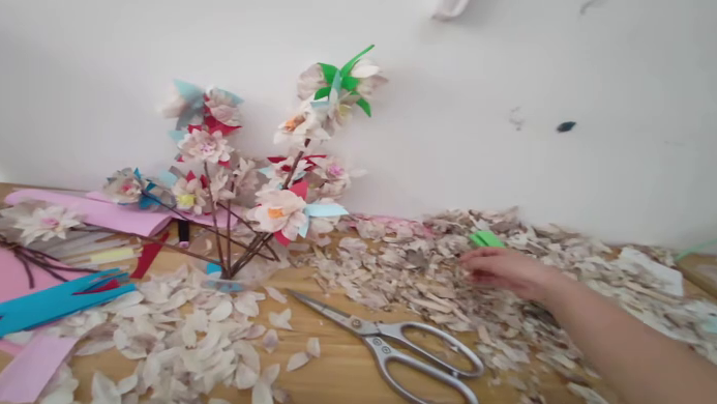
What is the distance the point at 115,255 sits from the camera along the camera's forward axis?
0.389 metres

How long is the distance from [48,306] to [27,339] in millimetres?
37

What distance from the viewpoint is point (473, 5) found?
0.380m

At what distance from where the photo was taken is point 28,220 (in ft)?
1.103

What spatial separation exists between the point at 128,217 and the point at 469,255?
0.485m

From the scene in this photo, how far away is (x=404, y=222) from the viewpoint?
0.607 metres

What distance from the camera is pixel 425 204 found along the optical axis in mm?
611

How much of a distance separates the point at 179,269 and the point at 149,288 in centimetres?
4.5

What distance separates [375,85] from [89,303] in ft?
1.423

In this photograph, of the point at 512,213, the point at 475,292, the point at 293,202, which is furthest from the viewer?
the point at 512,213

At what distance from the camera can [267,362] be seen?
0.325 metres

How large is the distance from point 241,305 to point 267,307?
3.0 cm

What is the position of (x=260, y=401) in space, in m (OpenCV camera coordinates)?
(-0.087, 0.227, 0.292)

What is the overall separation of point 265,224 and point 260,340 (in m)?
0.157

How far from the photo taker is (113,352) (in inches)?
11.45

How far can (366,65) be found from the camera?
0.346 m

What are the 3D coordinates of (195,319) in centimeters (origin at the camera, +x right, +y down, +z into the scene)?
(-17.5, 16.7, 34.2)

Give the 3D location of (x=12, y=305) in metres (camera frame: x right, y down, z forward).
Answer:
(-0.335, 0.136, 0.276)

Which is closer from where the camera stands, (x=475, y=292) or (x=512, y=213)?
(x=475, y=292)

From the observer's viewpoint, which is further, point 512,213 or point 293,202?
point 512,213

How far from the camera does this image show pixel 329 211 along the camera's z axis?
0.357m

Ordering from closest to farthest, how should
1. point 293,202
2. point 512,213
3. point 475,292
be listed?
point 293,202
point 475,292
point 512,213
